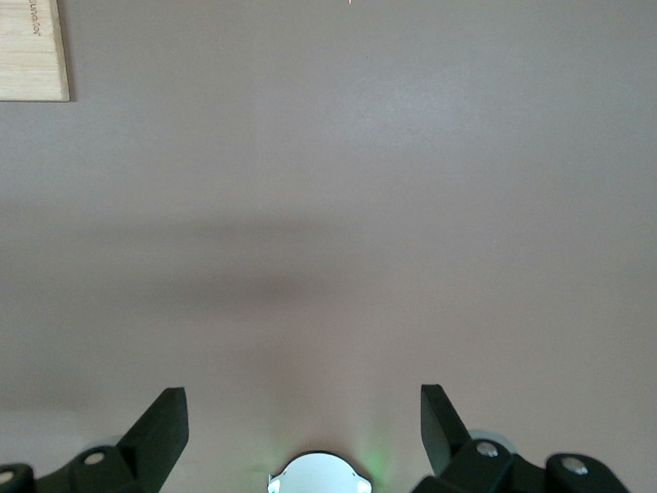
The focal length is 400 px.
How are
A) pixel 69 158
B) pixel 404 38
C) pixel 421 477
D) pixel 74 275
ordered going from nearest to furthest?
1. pixel 404 38
2. pixel 69 158
3. pixel 74 275
4. pixel 421 477

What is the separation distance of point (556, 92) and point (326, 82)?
0.334 meters

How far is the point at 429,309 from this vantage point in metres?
0.652

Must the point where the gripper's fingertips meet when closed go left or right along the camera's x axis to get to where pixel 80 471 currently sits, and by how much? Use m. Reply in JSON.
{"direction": "left", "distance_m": 0.052}

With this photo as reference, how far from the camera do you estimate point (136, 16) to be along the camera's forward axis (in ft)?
1.864

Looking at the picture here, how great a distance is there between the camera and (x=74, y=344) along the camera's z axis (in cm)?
68.9

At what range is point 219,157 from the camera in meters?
0.609

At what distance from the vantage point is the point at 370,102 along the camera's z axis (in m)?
0.583

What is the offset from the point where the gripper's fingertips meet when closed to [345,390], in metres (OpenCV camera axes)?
(0.036, 0.189, 0.528)

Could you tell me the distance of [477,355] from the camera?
2.190 ft

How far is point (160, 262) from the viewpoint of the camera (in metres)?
0.650

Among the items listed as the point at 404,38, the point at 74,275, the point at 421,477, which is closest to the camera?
the point at 404,38

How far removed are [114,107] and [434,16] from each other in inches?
19.25

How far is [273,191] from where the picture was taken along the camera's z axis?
0.618 m

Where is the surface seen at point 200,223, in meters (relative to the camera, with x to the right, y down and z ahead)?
(-0.208, -0.039, 0.633)

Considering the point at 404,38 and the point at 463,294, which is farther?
the point at 463,294

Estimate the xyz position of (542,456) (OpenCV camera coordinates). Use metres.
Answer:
(0.380, 0.375, 0.707)

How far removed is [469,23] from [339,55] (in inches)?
7.40

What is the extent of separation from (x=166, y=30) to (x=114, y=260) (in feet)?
1.200

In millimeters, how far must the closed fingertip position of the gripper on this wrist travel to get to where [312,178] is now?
478

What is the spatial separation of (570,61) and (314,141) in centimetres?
38.2

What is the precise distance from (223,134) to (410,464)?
0.659m

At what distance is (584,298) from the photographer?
0.638 meters

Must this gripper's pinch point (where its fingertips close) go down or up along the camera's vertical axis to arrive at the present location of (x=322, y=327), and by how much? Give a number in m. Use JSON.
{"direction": "down", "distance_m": 0.073}

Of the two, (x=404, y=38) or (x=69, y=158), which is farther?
(x=69, y=158)

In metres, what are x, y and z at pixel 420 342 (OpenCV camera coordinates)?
(0.150, 0.158, 0.666)
